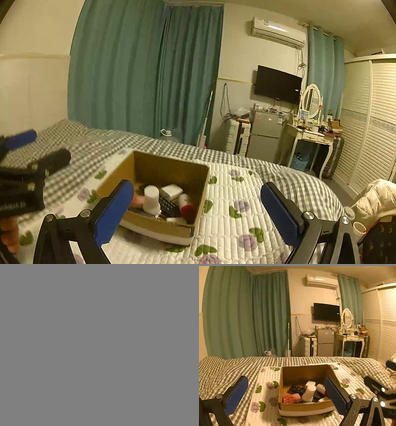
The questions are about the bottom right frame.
closest between the red patterned pouch near (291, 398) and the black remote near (297, 388)	red patterned pouch
the spot at (349, 297) distance from lens (centimeters)	210
less depth (the floral mat near (265, 399) vs the small fridge near (324, 342))	floral mat
foreground pick, the white bottle near (309, 392) vs the dressing table near (349, 339)	white bottle
the white block near (310, 382) camera depth (centimeters)	41
camera-to-bed stand green curtains near (247, 315) distance (centimeters)	170
the open cardboard box near (301, 372) z distance from camera (centimeters)	41
the red-capped tube near (320, 388) depth (from camera) (centimeters)	36
